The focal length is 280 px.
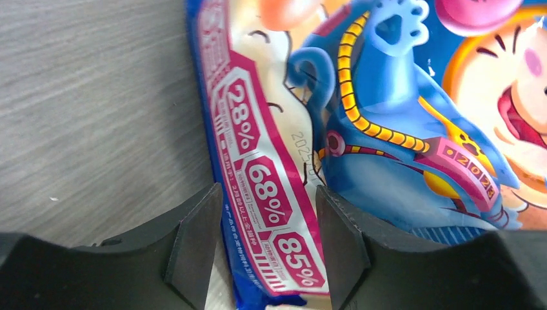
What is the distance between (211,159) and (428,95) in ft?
0.531

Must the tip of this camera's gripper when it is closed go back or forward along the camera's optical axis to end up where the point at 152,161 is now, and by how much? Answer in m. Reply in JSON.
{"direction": "forward", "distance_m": 0.055}

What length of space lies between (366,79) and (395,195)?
0.173 ft

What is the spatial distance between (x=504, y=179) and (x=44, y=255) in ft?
0.477

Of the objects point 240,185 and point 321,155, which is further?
point 240,185

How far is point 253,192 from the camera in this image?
0.157 meters

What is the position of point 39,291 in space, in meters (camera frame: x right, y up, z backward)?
(-0.031, -0.018, -0.037)

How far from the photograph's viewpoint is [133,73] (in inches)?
8.20

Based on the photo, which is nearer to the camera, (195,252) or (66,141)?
(195,252)

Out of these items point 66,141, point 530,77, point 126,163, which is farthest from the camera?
point 126,163

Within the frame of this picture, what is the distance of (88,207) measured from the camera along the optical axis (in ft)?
0.567

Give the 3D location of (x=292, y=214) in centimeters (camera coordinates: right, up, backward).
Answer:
(1.0, -3.2, -15.3)

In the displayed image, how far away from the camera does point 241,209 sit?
0.539 ft

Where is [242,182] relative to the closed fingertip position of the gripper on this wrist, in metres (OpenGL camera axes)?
(-0.014, 0.003, -0.010)

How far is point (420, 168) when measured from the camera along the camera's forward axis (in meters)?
0.118

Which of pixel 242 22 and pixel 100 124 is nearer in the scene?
pixel 242 22

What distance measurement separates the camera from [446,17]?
0.113 m

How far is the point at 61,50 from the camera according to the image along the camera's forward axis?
0.180 metres

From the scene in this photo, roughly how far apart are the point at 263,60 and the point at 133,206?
0.435 ft

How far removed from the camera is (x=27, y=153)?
15.8 cm

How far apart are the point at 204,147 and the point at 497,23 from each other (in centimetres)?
20.0

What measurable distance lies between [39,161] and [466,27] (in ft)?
0.746

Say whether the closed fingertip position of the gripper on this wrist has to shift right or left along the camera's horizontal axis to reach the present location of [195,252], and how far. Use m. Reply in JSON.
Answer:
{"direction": "left", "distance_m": 0.024}

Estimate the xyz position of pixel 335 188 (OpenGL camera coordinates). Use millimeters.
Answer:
(30, -16, -136)

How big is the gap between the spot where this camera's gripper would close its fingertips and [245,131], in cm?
3.4

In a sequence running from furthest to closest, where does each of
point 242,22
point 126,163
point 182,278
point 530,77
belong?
point 126,163
point 242,22
point 530,77
point 182,278

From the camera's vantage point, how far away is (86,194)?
0.569 ft
